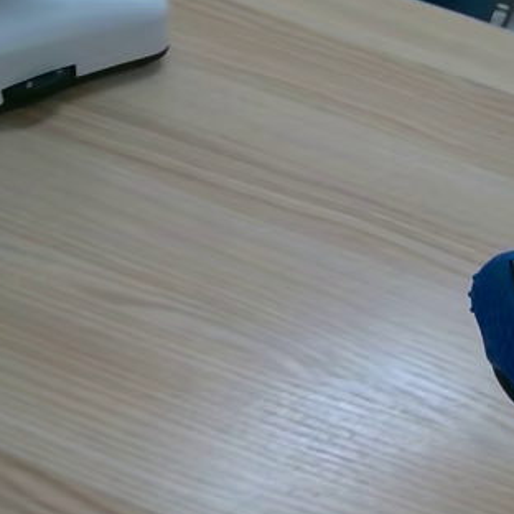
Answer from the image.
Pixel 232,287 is 0.0 inches above the table.
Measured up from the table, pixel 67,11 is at 1.9 inches.
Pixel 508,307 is 7.0 inches above the table.
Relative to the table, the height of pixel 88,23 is 1.6 inches.
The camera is 10.4 inches above the table.
